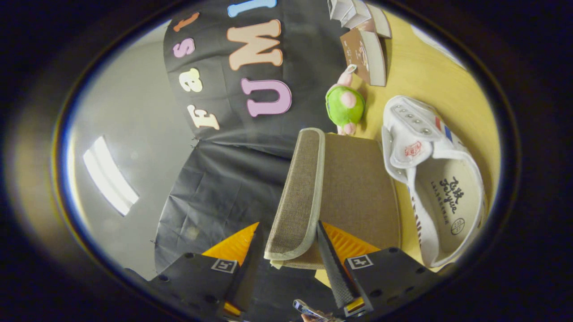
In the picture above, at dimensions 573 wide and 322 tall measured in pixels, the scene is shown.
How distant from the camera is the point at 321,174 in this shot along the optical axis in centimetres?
18.7

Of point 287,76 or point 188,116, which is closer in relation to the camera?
point 287,76

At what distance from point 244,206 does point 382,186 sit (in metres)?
0.904

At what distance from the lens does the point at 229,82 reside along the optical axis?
78.2 cm

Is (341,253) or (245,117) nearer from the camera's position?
(341,253)

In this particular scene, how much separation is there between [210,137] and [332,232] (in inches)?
62.97

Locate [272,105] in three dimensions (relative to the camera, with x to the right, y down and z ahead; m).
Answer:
(-0.116, -0.457, 0.878)

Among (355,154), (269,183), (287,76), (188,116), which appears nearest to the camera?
(355,154)

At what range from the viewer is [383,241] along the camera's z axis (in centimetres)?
13.0

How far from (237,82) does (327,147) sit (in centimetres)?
90.1

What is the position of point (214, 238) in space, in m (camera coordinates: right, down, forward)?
(-0.515, 0.560, 0.792)

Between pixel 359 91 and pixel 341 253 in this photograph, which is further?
pixel 359 91

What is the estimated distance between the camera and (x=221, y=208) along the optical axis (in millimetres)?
929

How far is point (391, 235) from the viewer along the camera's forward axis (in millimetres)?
135

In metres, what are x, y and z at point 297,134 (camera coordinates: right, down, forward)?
(0.048, -0.258, 1.022)

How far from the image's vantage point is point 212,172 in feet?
3.764

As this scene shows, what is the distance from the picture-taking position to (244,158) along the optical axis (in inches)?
46.91

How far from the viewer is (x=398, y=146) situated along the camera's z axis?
0.109m

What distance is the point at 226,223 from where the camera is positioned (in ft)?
2.807

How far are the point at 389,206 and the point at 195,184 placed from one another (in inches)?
52.88

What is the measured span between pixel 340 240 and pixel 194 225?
1.161 metres

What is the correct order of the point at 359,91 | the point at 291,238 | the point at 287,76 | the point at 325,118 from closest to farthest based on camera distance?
the point at 291,238 → the point at 359,91 → the point at 287,76 → the point at 325,118

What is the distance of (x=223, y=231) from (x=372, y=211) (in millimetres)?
963
